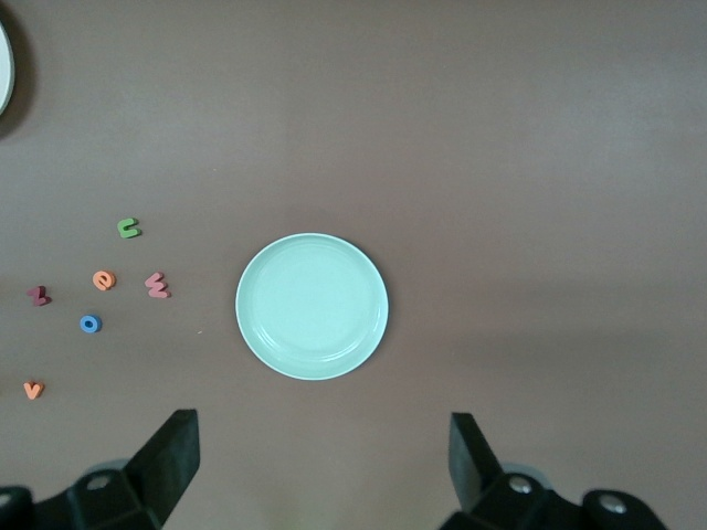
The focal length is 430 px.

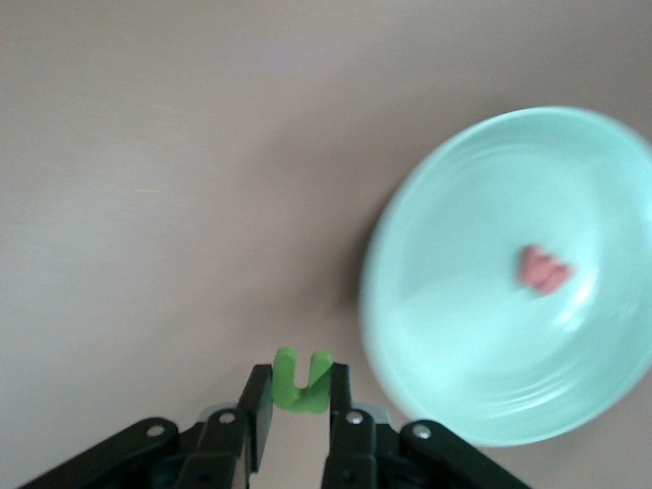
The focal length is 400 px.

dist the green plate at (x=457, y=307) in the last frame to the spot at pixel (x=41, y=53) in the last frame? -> 260 mm
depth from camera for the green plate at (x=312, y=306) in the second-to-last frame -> 577 mm
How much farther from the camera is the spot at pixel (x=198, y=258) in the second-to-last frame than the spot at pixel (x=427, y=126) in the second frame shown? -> 353 mm
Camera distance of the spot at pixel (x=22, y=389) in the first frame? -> 622 mm
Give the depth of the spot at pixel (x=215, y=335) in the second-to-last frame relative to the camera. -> 596 mm
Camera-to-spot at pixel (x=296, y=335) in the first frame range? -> 586 mm
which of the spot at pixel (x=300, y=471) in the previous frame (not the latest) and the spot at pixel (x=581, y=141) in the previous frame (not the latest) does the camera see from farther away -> The spot at pixel (x=300, y=471) in the previous frame (not the latest)
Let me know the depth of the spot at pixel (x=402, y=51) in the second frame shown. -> 215 mm
